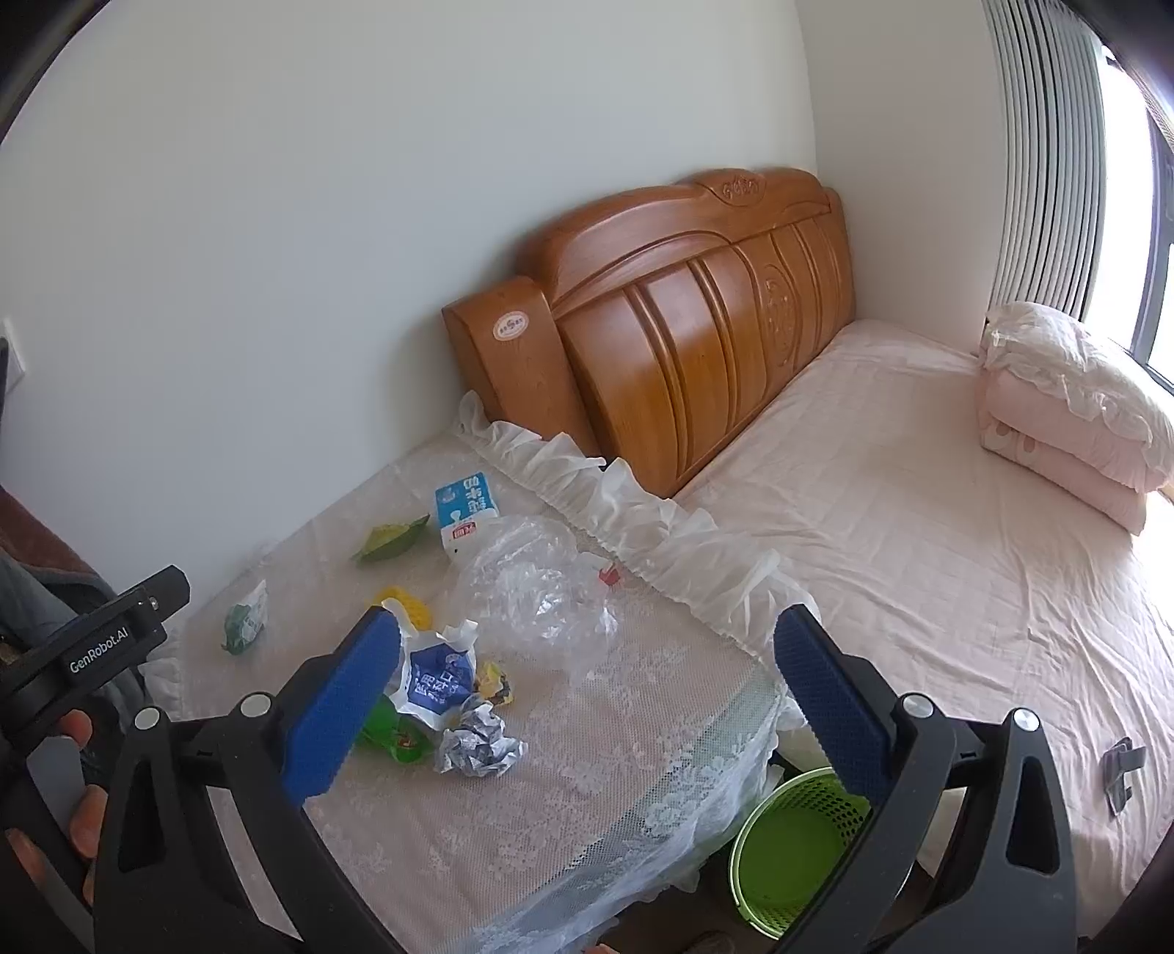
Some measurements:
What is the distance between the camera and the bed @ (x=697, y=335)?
821 mm.
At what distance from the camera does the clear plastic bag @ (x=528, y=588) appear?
363 mm.
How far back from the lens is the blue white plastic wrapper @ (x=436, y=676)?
312 mm.
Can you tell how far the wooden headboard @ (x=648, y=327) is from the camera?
747 mm.
